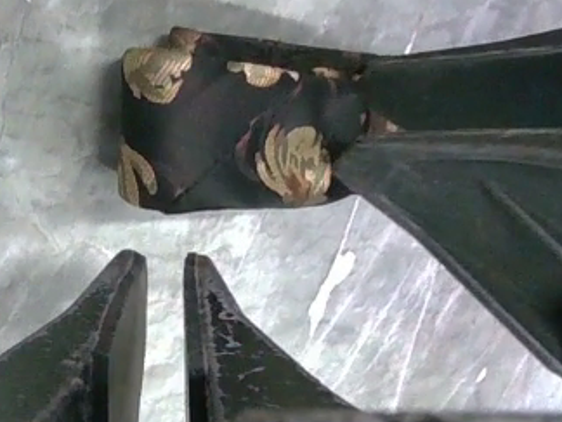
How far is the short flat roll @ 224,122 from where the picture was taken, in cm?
16.8 centimetres
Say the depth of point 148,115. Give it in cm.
16.4 centimetres
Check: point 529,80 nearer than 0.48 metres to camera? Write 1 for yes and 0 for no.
1
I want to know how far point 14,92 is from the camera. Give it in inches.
6.3 inches
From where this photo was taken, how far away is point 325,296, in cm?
28.1 centimetres
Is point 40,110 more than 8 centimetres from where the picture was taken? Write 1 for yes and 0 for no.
1
